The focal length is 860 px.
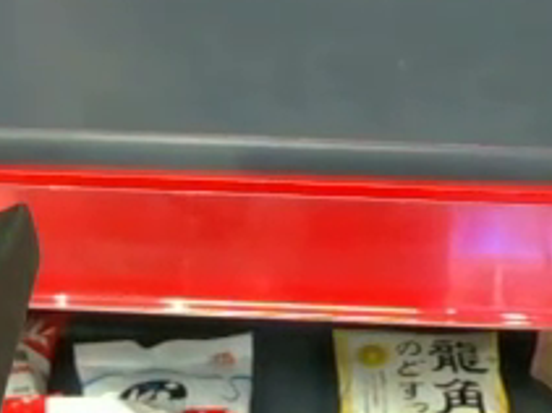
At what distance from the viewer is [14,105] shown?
0.213 metres

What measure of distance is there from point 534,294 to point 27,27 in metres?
0.155

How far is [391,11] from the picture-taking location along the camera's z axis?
0.246m

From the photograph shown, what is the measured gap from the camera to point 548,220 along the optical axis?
0.618 feet

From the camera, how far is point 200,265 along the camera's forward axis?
19.7 cm

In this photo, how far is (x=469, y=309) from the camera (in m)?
0.196

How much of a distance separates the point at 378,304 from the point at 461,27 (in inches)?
3.48

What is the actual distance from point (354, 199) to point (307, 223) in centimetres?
1.2

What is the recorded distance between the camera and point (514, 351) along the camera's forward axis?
567mm

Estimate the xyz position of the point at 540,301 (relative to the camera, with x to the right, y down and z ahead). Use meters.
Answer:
(0.061, 0.022, 0.194)

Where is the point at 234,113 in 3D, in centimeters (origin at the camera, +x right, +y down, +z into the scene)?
(-1.0, -2.2, 20.9)

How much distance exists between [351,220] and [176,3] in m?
0.097

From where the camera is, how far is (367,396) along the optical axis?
529mm

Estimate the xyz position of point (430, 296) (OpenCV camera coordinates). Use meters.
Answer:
(0.036, 0.021, 0.195)

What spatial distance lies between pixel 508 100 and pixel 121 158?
3.74 inches

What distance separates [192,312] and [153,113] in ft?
0.160

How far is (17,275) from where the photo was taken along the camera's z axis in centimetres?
12.3

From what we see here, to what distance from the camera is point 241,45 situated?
0.234 meters
